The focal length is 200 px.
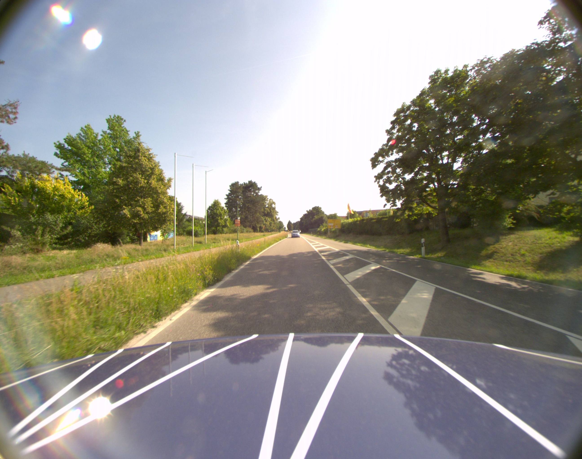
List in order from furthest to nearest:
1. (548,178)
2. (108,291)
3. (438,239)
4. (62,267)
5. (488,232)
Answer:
(438,239) → (488,232) → (62,267) → (548,178) → (108,291)

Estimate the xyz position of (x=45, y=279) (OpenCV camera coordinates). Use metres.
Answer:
(-7.92, 1.54, 6.55)

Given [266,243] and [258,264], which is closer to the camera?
[258,264]

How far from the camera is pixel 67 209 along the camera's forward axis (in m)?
16.2

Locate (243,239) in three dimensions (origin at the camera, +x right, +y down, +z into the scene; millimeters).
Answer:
(-7323, 1157, 30863)

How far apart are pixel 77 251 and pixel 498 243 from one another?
1050 inches

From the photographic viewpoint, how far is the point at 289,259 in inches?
430

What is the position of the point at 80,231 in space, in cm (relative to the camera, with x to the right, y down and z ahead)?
(-1638, 1, 1582)

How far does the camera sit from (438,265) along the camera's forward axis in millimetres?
9444

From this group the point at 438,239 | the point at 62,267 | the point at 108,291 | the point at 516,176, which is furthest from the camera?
the point at 438,239

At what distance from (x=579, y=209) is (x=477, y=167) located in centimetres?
314

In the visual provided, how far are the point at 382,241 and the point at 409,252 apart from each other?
6651mm

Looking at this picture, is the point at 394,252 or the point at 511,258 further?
the point at 394,252

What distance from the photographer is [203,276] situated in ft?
21.1

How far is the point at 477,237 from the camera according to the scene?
12133 mm

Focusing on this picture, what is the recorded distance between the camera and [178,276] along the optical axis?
5.33 metres

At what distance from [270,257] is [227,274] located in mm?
5329

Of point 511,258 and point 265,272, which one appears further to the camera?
point 511,258

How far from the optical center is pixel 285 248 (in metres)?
19.0

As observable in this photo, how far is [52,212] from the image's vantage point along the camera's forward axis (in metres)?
15.4

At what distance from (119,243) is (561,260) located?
27.7 m

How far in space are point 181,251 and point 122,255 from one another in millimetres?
5441

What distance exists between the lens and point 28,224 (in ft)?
48.9
